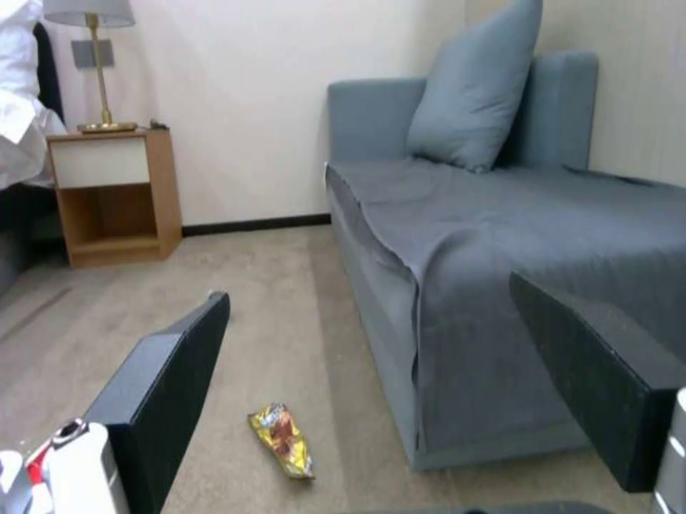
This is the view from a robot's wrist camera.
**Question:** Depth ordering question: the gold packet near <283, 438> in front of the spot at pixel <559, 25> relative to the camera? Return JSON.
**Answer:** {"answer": true}

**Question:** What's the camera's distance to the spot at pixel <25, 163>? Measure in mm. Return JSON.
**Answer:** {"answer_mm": 1300}

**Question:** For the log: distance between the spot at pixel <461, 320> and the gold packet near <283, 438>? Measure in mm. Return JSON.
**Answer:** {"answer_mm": 395}

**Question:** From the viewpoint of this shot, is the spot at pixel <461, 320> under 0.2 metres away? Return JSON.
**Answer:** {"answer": false}

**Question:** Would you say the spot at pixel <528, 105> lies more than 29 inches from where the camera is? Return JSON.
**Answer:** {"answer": true}

